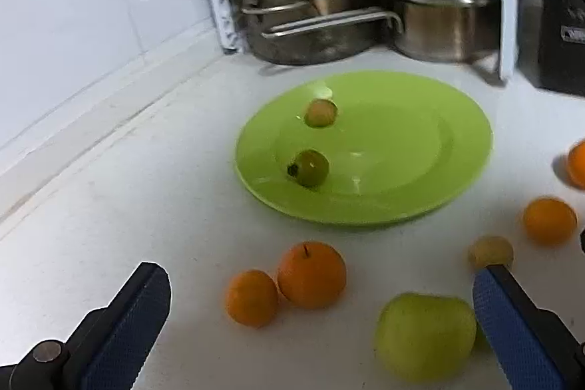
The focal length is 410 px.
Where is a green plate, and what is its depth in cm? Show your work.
Position in the image: (409, 143)
Opposite edges: (236, 148), (490, 148)
Apparent size = 490 − 236 = 254 px
Real size ≈ 21.1 cm
Distance from the camera = focal length × real size / apparent size = 410 × 21.1 / 254 = 34.1 cm
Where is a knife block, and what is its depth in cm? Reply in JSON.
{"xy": [579, 14], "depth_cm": 34.3}
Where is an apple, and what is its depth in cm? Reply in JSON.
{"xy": [424, 338], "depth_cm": 16.8}
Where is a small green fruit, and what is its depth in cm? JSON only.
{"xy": [309, 167], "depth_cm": 30.6}
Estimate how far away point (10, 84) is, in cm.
33.6
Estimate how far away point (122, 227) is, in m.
0.313
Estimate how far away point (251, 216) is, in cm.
30.8
